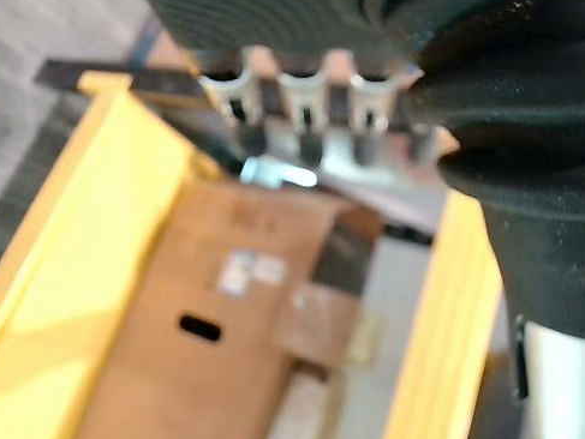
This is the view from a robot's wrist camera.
The distance between the lens and point x=222, y=386 is 46 centimetres.
The distance between the lens and point x=309, y=434 is 42 centimetres.
The distance between the lens and point x=471, y=348 is 25 centimetres.
The distance between the lens and point x=213, y=173 is 62 centimetres.
